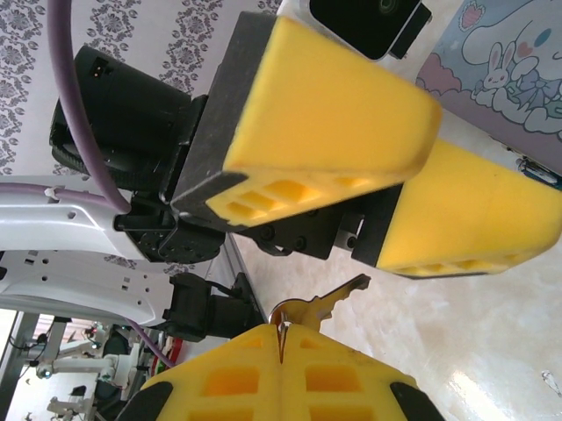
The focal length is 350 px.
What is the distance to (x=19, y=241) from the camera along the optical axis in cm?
27.2

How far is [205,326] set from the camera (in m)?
0.49

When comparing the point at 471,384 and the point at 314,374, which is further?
the point at 471,384

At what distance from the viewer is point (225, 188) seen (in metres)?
0.08

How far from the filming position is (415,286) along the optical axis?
0.28 m

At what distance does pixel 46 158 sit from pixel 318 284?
0.59 meters

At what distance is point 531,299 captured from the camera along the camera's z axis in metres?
0.20

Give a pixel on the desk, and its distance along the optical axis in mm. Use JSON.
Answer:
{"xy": [492, 351], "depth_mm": 213}

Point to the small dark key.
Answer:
(320, 303)

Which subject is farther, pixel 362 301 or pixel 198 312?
pixel 198 312

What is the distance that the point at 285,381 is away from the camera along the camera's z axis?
65 mm

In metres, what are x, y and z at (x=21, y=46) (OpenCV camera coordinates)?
(-0.450, -0.292, 0.593)

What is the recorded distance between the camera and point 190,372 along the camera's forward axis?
0.07m

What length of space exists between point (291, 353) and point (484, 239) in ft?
0.22

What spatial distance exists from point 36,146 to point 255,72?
0.75 m

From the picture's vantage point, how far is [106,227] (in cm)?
24.4

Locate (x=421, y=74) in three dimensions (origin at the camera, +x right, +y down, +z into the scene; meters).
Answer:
(0.094, -0.093, 0.229)

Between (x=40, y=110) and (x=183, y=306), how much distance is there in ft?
1.56

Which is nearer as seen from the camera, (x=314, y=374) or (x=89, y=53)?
(x=314, y=374)
